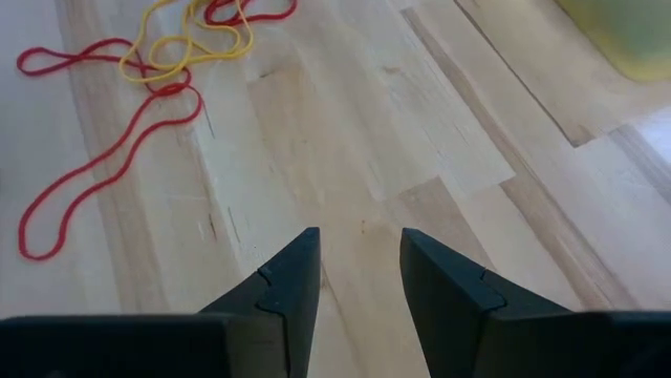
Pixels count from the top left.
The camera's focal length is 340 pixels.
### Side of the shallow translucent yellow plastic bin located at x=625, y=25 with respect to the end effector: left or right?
right

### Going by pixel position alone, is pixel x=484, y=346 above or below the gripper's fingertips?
below

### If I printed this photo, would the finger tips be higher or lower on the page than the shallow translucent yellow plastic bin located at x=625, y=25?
lower

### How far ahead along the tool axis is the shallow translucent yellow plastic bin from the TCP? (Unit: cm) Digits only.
17.9

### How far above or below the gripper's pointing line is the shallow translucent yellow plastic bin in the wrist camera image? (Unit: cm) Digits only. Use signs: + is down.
-7.9

